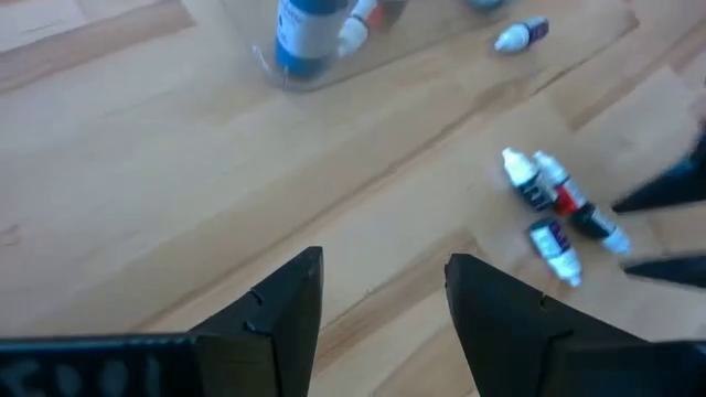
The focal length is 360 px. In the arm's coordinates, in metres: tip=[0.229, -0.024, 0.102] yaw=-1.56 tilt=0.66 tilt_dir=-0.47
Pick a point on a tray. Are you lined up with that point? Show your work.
Tray: at (254, 32)
Going straight down, the gripper lands at: (303, 276)
Gap right in the image ≈ -0.042 m
Gap up in the image ≈ 0.176 m
Image right, in the arm's axes = (cos(yaw), sin(yaw)) = (cos(-1.56), sin(-1.56)) = (0.011, -1.000)
Image up, in the arm's axes = (-sin(yaw), cos(yaw)) = (1.000, 0.011)
Move = gap right × image right + gap up × image up = -0.042 × (0.011, -1.000) + 0.176 × (1.000, 0.011) = (0.176, 0.044) m
Goal = tip + move = (0.229, -0.024) + (0.176, 0.044) = (0.405, 0.020) m
Distance to move = √(0.176² + 0.044²) = 0.181 m
Lined up (within 0.02 m)? 0.181 ≥ 0.02, so no
